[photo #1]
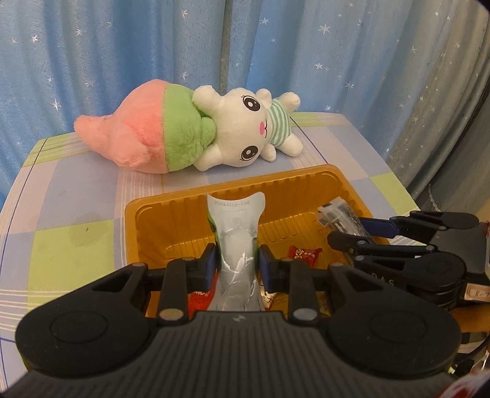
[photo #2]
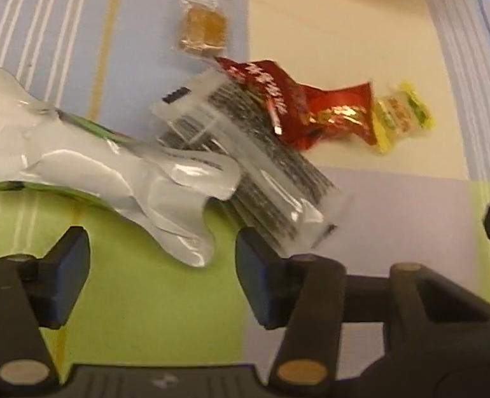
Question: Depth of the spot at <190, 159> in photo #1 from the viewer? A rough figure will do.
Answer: Approximately 30 centimetres.

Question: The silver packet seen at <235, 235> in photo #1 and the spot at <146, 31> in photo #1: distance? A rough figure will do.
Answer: Approximately 52 centimetres.

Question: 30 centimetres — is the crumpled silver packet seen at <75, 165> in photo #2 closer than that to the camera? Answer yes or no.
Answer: Yes.

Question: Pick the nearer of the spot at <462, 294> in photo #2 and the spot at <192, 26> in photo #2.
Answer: The spot at <462, 294> in photo #2.

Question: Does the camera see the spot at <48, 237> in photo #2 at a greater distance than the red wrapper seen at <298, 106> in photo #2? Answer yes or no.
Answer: No.

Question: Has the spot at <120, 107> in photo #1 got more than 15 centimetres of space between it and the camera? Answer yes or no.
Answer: Yes.

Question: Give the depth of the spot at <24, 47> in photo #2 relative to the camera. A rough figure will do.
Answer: Approximately 19 centimetres.

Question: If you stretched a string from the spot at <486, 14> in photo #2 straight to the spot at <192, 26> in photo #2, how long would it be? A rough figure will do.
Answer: Approximately 28 centimetres.

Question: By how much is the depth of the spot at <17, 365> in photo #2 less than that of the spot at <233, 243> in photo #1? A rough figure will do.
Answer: 8 centimetres.

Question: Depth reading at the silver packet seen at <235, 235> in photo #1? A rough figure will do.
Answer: Approximately 15 centimetres.

